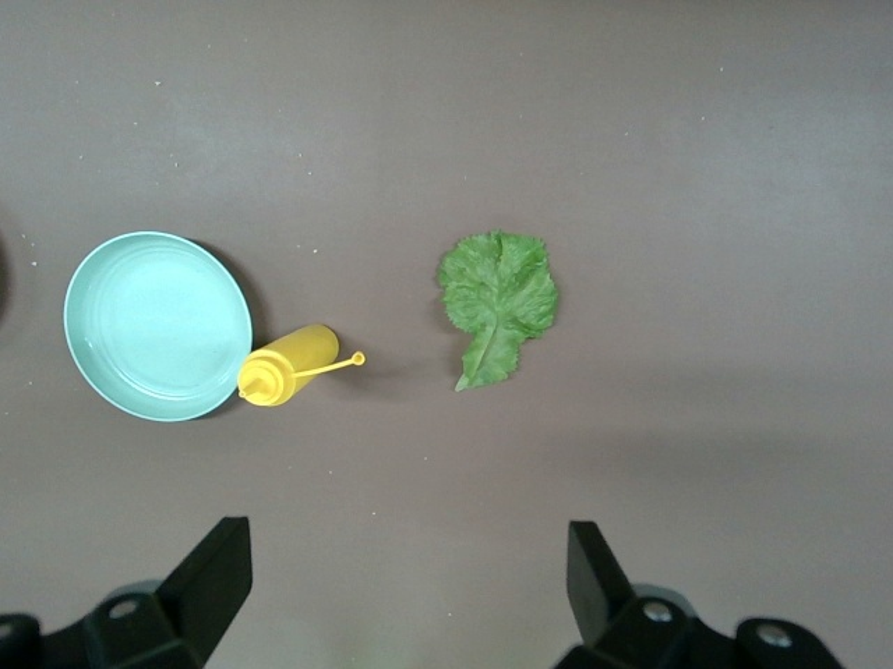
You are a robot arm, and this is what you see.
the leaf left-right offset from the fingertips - right by 0.064 m
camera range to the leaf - 0.538 m
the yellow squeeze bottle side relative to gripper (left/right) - left
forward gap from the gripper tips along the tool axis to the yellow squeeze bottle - 0.269 m
